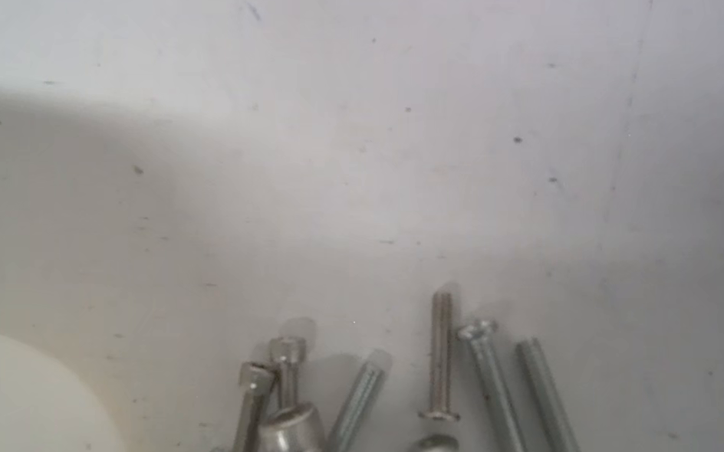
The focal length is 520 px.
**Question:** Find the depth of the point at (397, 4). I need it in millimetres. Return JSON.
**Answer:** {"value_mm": 134}

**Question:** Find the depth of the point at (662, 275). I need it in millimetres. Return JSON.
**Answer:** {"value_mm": 119}

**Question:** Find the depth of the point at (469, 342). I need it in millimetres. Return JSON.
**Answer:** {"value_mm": 116}

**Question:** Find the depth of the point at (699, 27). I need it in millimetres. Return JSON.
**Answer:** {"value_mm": 129}

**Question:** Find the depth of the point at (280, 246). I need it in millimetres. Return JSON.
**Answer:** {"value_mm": 123}

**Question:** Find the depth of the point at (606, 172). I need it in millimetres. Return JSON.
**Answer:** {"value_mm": 124}

